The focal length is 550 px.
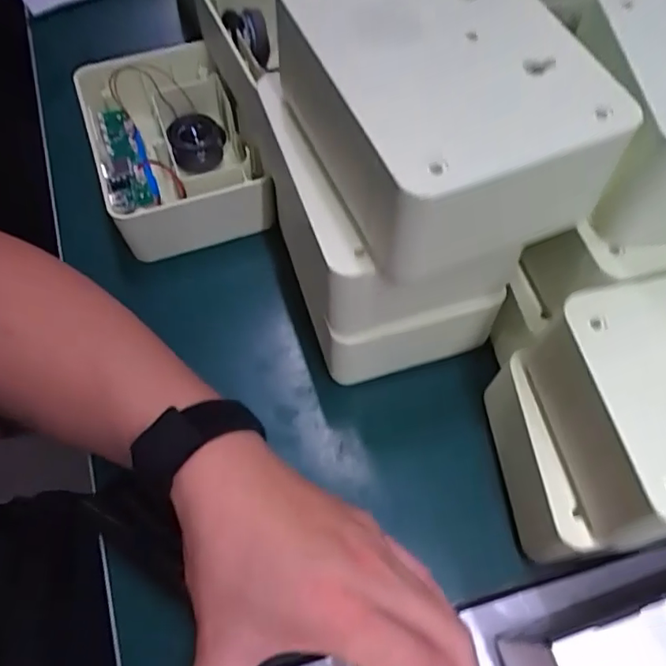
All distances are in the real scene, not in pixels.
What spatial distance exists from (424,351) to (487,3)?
175 mm

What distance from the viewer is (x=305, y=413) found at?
0.333 m

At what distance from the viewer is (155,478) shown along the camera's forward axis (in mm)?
249

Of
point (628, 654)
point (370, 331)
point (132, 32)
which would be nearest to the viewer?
point (628, 654)

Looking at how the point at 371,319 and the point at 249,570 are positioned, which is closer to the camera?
the point at 249,570

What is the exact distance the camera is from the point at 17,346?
28.1 cm

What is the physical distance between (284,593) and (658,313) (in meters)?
0.195

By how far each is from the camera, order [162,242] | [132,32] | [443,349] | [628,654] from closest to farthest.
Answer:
[628,654]
[443,349]
[162,242]
[132,32]

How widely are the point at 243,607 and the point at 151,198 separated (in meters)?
0.268

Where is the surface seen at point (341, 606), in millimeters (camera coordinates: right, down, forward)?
(3, 109, 216)

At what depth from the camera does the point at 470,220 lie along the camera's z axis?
213 millimetres

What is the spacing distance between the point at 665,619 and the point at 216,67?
16.30 inches

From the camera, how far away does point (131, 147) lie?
38.8cm

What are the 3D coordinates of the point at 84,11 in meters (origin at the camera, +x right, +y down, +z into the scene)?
(-0.285, -0.369, 0.661)

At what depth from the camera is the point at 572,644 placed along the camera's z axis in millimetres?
204

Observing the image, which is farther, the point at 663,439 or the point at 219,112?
the point at 219,112

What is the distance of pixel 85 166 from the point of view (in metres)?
0.363

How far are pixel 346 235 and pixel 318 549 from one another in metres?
0.138

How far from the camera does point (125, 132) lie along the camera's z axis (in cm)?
39.3

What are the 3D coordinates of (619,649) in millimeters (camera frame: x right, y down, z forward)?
(109, 121, 203)

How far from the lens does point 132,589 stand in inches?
10.82

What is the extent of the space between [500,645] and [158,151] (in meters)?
0.367
